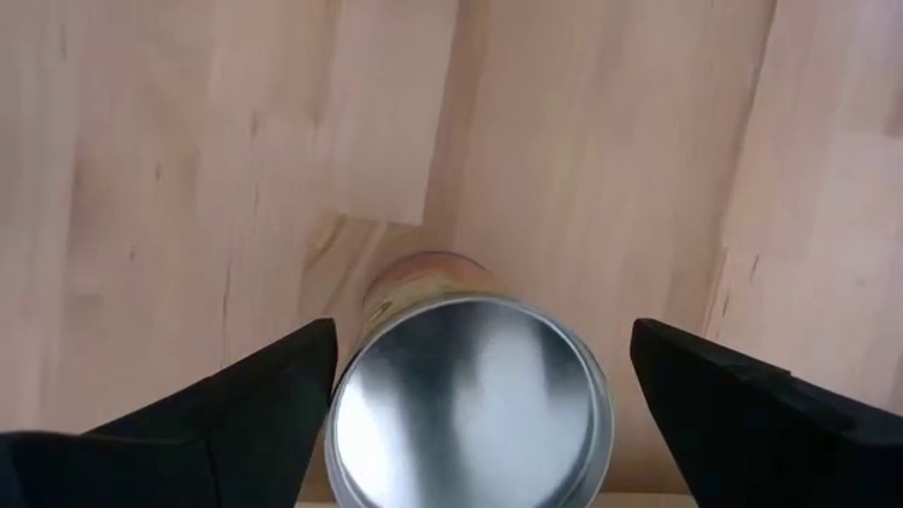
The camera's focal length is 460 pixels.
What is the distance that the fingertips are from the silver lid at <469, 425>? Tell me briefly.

Around 23 mm to the silver lid at <469, 425>.

